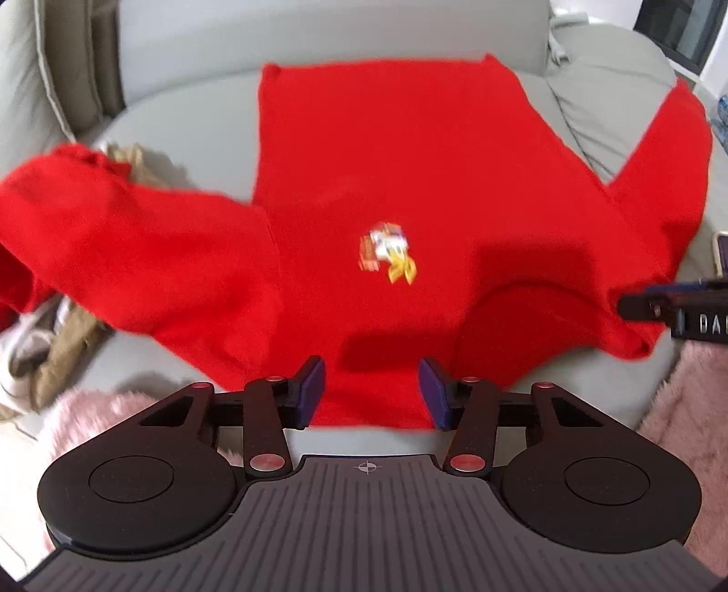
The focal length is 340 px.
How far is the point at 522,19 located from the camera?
17.66 inches

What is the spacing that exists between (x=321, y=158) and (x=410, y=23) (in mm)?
373

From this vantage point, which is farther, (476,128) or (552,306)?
(476,128)

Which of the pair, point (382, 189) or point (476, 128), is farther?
point (476, 128)

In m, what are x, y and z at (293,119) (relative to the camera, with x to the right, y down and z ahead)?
(-0.104, -0.216, 0.398)

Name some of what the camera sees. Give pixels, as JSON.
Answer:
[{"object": "pink fluffy fabric", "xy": [91, 419]}]

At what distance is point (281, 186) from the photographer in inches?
12.82

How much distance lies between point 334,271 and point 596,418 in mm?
201

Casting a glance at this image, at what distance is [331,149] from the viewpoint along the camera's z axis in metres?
0.359

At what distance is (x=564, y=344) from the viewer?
0.207 m

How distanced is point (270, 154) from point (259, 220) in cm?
14.1

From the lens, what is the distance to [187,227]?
0.230 metres

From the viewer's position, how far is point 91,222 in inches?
7.82

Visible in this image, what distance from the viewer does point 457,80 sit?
1.466 ft

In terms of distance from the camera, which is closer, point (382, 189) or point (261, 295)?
point (261, 295)

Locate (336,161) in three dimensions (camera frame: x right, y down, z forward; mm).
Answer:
(-38, -132, 346)

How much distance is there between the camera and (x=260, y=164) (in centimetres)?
34.9

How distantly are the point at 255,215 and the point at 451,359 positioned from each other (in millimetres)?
188
